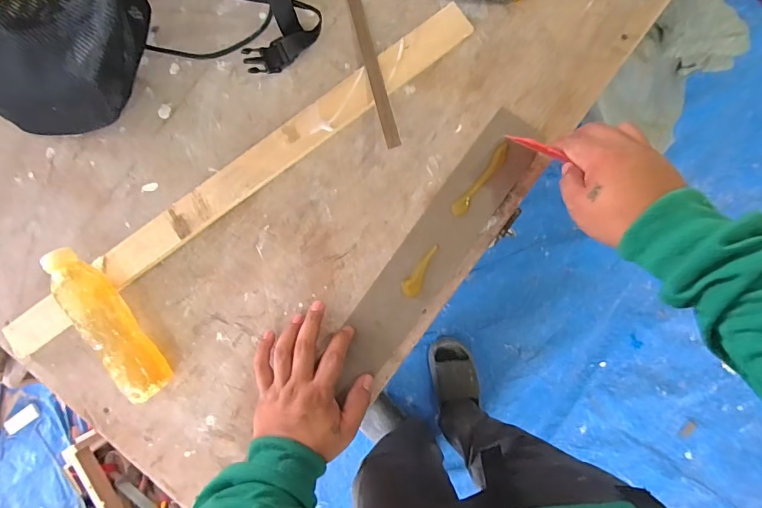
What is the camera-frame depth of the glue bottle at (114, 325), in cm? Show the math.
Edges: (54, 250), (156, 394)
True size across the line of sight ≈ 19.0 cm
Size in the image = √((156 - 54)² + (394 - 250)²) = 176 px
Focal length ≈ 430 px
Distance from the camera = focal length × true size / size in the image = 430 × 19.0 / 176 = 46.4 cm
